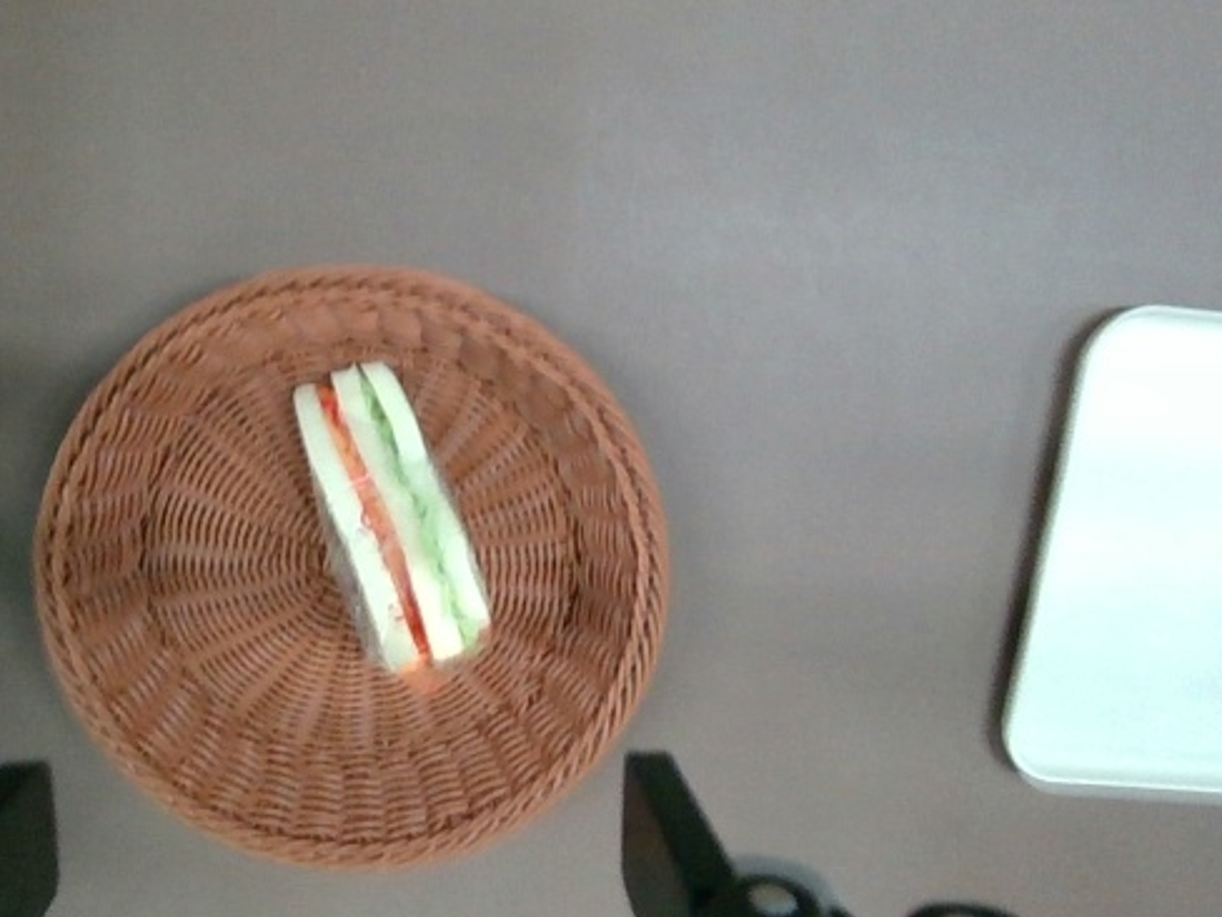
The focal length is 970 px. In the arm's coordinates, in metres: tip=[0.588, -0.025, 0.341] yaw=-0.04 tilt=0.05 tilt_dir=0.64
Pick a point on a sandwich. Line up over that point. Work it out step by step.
Sandwich: at (391, 514)
Going straight down, the gripper lands at: (421, 489)
Offset right in the picture ≈ -0.013 m
Offset up in the picture ≈ -0.010 m
Picture right, in the arm's axes = (cos(yaw), sin(yaw)) = (cos(-0.04), sin(-0.04)) = (0.999, -0.040)
Picture up, in the arm's axes = (-sin(yaw), cos(yaw)) = (0.040, 0.999)
Move = offset right * picture right + offset up * picture up = -0.013 * (0.999, -0.040) + (-0.010) * (0.040, 0.999) = (-0.013, -0.009) m
Target = tip + move = (0.588, -0.025) + (-0.013, -0.009) = (0.575, -0.034) m
Distance to move = sqrt((-0.013)^2 + (-0.009)^2) = 0.016 m
Lined up to begin with (within 0.02 m)? 0.016 < 0.02, so yes
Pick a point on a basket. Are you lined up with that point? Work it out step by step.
Basket: at (171, 587)
Going straight down, the gripper lands at: (421, 489)
Offset right in the picture ≈ -0.129 m
Offset up in the picture ≈ -0.062 m
Picture right, in the arm's axes = (cos(yaw), sin(yaw)) = (cos(-0.04), sin(-0.04)) = (0.999, -0.040)
Picture up, in the arm's axes = (-sin(yaw), cos(yaw)) = (0.040, 0.999)
Move = offset right * picture right + offset up * picture up = -0.129 * (0.999, -0.040) + (-0.062) * (0.040, 0.999) = (-0.131, -0.057) m
Target = tip + move = (0.588, -0.025) + (-0.131, -0.057) = (0.457, -0.082) m
Distance to move = sqrt((-0.131)^2 + (-0.057)^2) = 0.143 m
Lined up (within 0.02 m)? 0.143 >= 0.02, so no
